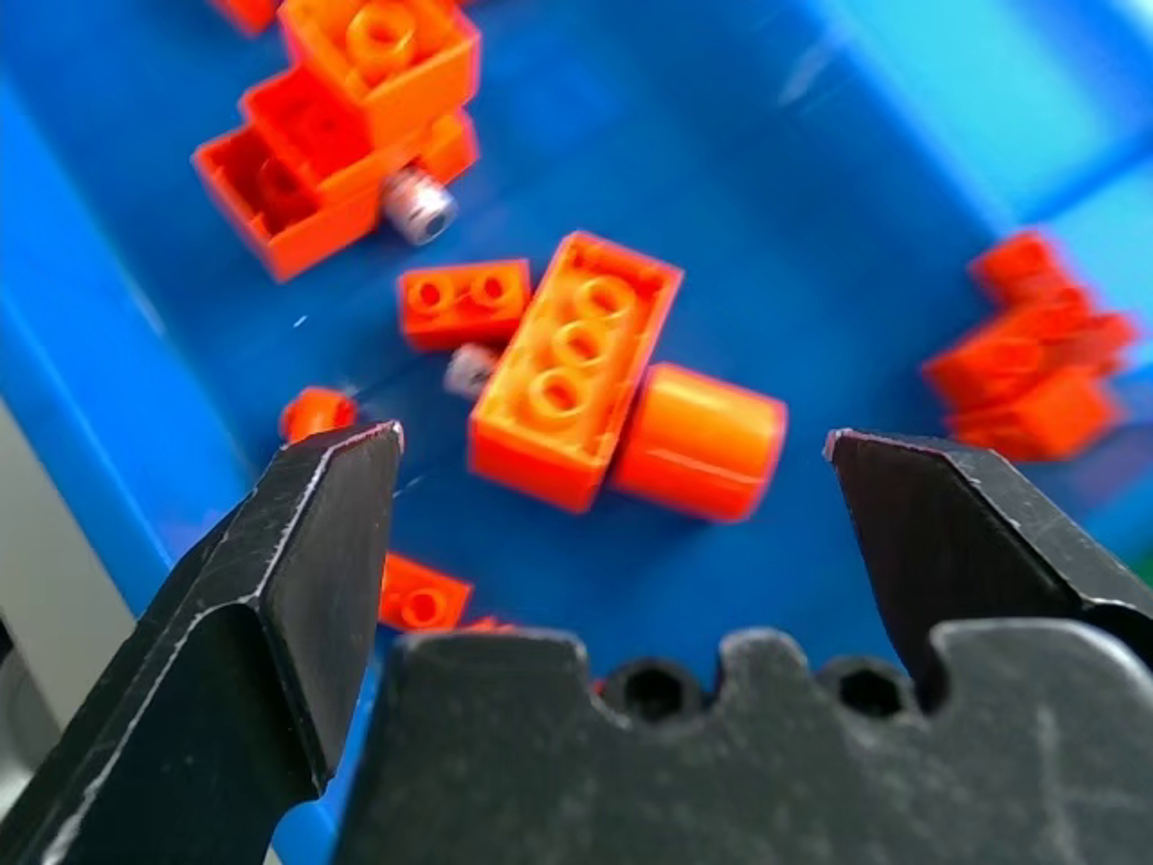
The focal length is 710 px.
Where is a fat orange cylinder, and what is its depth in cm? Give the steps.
Pixel: (701, 440)
Endpoints: (631, 422), (774, 471)
Apparent size = sqrt((774 - 631)**2 + (471 - 422)**2) = 151 px
Physical size ~ 3.3 cm
Depth = focal length * physical size / apparent size = 710 * 3.3 / 151 = 15.5 cm
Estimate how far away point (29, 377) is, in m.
0.14
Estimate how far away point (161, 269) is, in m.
0.19
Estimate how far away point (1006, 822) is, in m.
0.04
